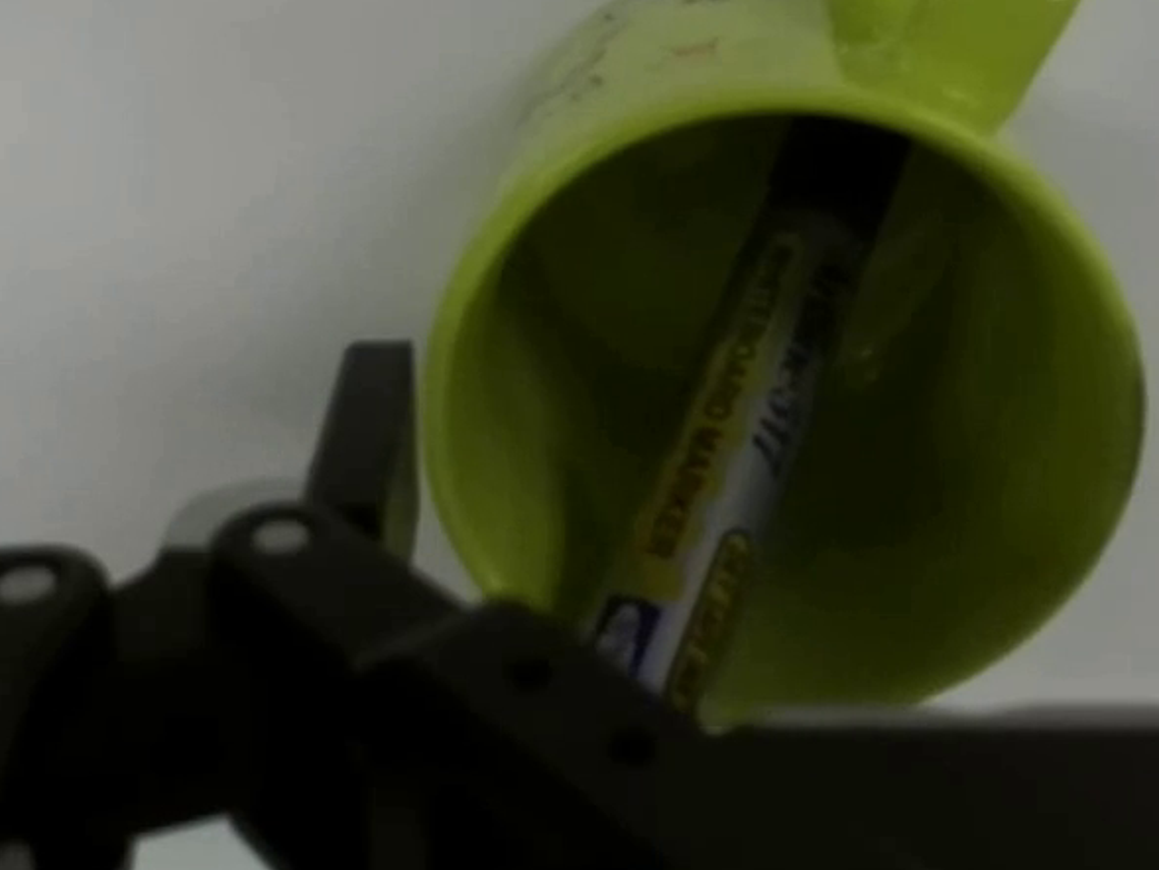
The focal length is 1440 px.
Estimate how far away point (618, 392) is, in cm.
25.8
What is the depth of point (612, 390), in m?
0.257
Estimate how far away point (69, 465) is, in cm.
29.9
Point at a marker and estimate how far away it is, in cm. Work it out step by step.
Pixel: (756, 400)
Edges: (699, 388), (805, 430)
Size in pixels = sqrt((805 - 699)**2 + (430 - 388)**2) = 114 px
Actual size ~ 1.6 cm
Depth = focal length * actual size / size in pixels = 1440 * 1.6 / 114 = 20.2 cm
